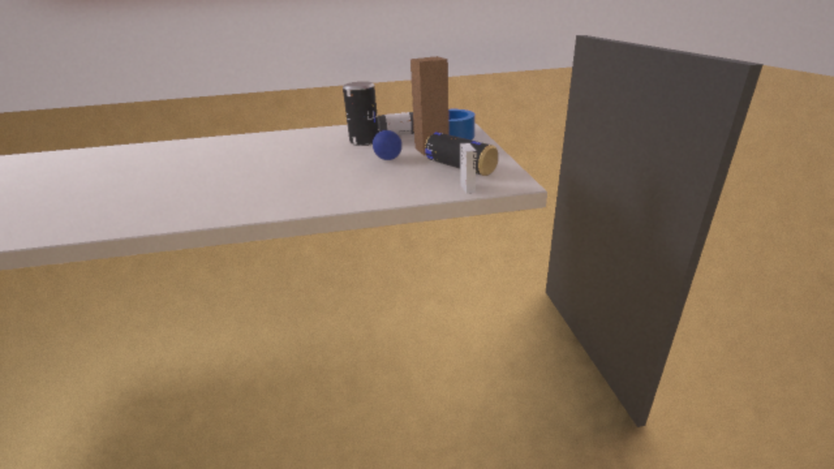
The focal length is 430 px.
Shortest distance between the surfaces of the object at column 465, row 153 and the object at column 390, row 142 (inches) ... 6.3
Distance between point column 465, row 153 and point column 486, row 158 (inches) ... 3.0
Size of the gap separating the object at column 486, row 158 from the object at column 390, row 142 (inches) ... 1.9
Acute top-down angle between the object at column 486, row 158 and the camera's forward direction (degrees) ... 43
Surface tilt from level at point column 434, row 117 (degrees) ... 90
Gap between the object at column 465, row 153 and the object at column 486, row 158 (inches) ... 0.9
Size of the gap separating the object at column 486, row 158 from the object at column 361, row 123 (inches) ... 6.5
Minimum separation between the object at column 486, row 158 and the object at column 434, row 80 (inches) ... 0.8
